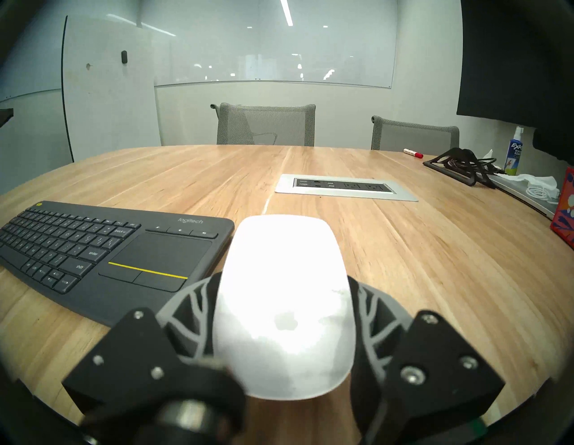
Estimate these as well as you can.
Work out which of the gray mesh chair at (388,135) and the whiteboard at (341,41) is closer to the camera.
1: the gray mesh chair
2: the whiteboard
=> 1: the gray mesh chair
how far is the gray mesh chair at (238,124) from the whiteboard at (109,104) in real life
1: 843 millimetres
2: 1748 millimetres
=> 2: 1748 millimetres
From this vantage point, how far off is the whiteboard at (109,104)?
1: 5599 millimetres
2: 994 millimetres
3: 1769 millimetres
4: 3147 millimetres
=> 3: 1769 millimetres
